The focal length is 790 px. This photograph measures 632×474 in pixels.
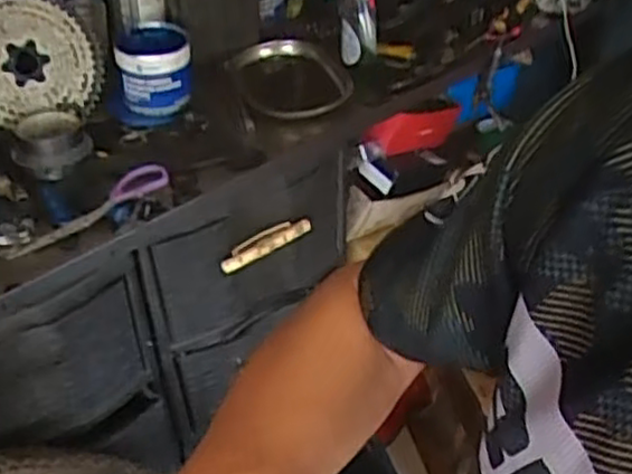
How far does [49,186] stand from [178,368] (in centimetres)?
31.4

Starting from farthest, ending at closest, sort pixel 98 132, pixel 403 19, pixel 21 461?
pixel 403 19 → pixel 98 132 → pixel 21 461

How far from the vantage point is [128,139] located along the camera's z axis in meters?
1.047

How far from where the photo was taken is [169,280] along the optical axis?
3.320 feet

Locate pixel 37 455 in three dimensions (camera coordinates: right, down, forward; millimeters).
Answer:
(-329, 258, 912)

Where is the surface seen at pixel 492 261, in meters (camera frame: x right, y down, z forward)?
(0.072, 0.010, 0.324)

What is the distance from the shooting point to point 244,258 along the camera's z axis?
3.399 ft

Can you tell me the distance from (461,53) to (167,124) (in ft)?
1.489

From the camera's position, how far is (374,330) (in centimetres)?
42.8

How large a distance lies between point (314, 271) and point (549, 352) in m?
0.898

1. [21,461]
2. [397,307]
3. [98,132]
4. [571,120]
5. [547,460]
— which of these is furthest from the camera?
[98,132]

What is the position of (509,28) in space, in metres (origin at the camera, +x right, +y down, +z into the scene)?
(0.298, -0.321, 1.237)

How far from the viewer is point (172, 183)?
0.951 meters

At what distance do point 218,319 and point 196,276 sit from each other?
0.296 ft

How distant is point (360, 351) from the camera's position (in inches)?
17.16

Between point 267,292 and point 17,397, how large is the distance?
365mm

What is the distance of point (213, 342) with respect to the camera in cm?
111.0

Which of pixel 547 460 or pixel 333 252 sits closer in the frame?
pixel 547 460

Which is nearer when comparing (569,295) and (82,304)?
(569,295)

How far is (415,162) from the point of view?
1333 millimetres

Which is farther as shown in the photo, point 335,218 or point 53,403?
point 335,218

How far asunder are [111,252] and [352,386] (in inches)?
20.60

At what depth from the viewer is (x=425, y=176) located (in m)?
1.377
